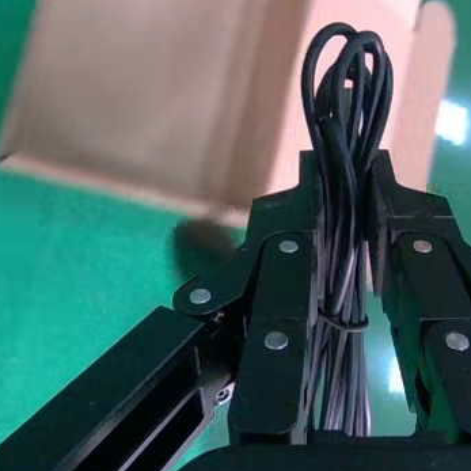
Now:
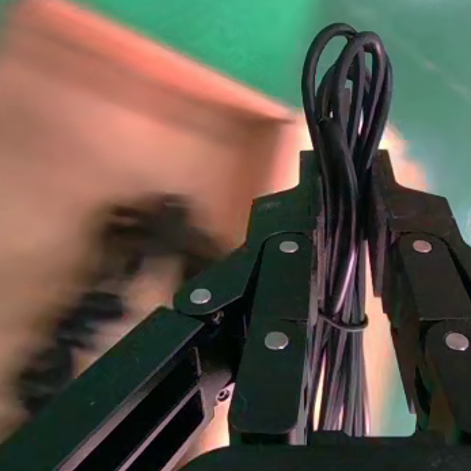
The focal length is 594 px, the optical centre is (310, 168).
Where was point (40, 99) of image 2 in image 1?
out of view
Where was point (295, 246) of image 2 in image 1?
on the gripper
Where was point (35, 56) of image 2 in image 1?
out of view
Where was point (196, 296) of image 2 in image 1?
on the gripper
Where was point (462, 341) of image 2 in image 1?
on the gripper
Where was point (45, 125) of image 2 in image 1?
out of view
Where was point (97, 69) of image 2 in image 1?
out of view
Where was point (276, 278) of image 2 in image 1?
on the gripper
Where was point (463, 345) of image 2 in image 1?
on the gripper
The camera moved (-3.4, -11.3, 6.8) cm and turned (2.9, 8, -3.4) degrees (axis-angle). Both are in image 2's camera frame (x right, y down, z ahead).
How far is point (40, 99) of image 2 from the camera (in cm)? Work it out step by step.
In image 1: out of view, so can't triangulate
Depth by eye ~ 29.3 cm
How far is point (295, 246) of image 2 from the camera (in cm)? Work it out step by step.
In image 1: it moves with the camera, so can't triangulate
Depth by eye ~ 11.1 cm
